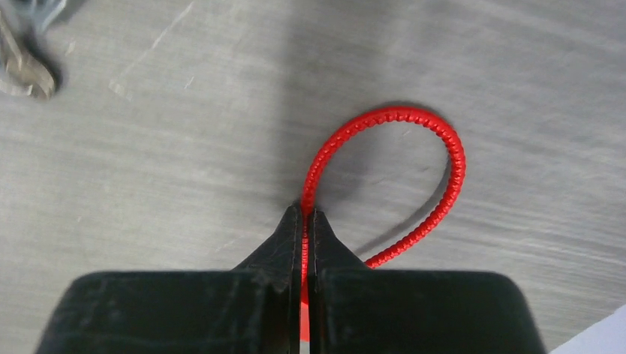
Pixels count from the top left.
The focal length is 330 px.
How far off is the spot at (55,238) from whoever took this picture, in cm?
roughly 16.7cm
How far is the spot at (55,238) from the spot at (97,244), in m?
roughly 0.021m
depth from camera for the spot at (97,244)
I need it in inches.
roughly 6.6in
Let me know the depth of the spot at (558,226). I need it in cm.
roughly 15.8cm
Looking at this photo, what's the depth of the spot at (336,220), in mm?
roughly 156mm
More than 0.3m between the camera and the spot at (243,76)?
no
